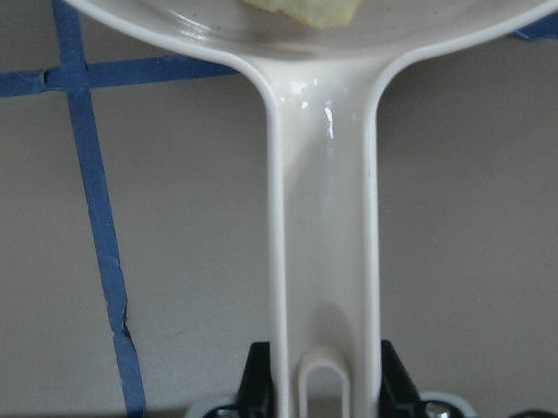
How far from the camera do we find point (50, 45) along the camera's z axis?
0.207 metres

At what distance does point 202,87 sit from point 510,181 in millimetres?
137

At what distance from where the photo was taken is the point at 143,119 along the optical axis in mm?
214

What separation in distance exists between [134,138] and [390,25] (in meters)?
0.113

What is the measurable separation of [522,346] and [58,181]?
223 millimetres

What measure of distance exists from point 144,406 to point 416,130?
0.182 metres

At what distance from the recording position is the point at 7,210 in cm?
22.6

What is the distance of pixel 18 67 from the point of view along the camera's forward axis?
20.9cm

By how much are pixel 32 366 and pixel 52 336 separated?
20 mm

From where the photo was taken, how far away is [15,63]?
209 millimetres

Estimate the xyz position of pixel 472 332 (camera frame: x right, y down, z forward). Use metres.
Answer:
(0.089, 0.057, 0.236)

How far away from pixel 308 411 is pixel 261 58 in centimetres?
10.6

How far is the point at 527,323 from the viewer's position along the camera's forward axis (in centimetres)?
23.5

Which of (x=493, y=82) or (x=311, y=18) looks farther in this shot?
(x=493, y=82)

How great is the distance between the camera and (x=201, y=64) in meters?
0.208

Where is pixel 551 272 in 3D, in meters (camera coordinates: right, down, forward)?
(0.122, 0.028, 0.228)

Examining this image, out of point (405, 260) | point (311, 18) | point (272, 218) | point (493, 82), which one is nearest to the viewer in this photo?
point (272, 218)

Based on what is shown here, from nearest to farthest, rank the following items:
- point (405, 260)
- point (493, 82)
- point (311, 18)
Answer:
point (311, 18), point (493, 82), point (405, 260)

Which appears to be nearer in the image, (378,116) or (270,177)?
(270,177)

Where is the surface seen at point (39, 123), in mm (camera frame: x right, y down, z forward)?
(-102, -36, 215)

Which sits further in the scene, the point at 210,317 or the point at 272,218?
the point at 210,317

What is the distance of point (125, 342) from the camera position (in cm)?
24.1

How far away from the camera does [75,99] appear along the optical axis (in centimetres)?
21.2
